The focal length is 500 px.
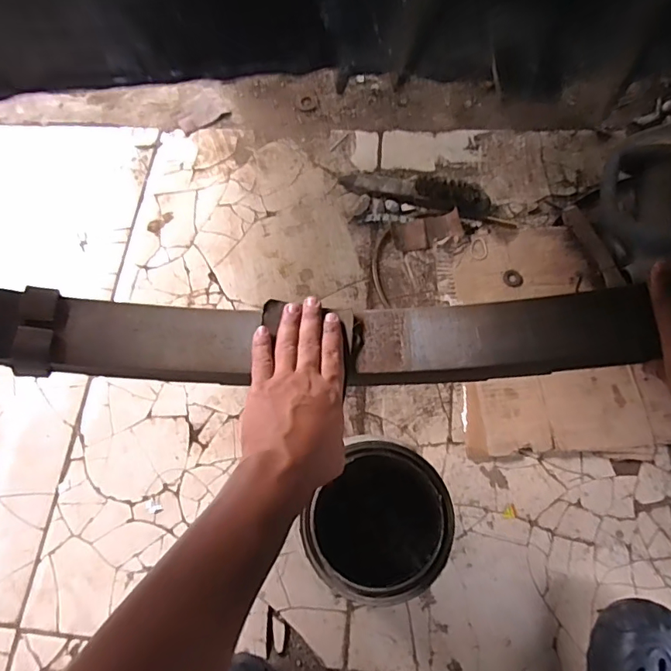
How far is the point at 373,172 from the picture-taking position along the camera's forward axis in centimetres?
84.9

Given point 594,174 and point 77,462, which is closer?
point 77,462

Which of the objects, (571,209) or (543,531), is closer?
(543,531)

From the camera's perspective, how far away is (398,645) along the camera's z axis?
1.896 feet

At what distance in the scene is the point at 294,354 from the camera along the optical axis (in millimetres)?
437

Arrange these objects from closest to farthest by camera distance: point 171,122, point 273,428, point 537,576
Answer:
point 273,428
point 537,576
point 171,122

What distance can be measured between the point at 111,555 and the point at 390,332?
48.5cm

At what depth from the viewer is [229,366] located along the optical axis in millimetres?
440

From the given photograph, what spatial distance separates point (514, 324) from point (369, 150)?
0.530m

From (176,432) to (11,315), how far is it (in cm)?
33.9

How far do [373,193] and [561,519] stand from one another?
21.49 inches

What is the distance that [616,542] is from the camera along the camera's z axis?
612 millimetres

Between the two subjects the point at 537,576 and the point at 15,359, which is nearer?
the point at 15,359

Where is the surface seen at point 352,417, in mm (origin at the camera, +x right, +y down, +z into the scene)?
(23, 114, 697)

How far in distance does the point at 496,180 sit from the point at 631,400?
394 millimetres

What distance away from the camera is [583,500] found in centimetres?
63.7

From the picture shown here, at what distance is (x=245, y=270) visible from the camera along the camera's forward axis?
796mm

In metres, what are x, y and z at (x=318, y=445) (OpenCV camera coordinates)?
(-0.013, 0.084, 0.381)

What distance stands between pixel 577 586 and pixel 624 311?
1.170ft

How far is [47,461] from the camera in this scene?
27.46 inches

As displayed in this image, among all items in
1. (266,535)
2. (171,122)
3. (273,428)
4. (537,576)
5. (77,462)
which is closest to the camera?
(266,535)

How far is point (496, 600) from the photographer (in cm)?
59.2

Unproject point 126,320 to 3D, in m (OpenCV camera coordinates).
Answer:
(-0.182, -0.013, 0.436)
